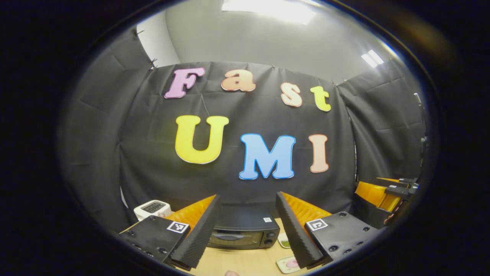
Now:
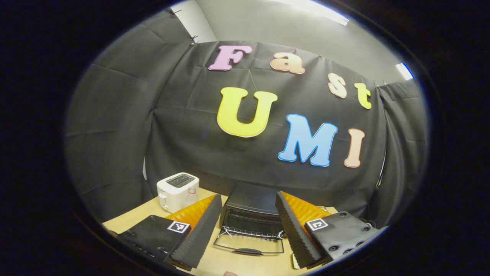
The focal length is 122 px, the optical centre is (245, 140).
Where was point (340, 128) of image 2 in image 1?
[299, 137]
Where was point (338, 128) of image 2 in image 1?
[297, 138]
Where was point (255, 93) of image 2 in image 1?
[208, 119]
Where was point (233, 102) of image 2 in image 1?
[188, 130]
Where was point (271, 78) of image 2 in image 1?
[223, 100]
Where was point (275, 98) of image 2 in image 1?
[227, 121]
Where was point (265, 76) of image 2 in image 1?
[216, 99]
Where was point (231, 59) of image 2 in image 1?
[185, 84]
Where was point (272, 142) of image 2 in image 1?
[231, 164]
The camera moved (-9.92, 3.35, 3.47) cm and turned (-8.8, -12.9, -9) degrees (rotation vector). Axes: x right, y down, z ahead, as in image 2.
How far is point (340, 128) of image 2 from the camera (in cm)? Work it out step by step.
Same point in image 1: (299, 137)
Lens distortion: too large to triangulate
Depth ≈ 64.8 cm
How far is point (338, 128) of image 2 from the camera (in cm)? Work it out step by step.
Same point in image 1: (297, 138)
Lens distortion: too large to triangulate
Depth ≈ 65.1 cm
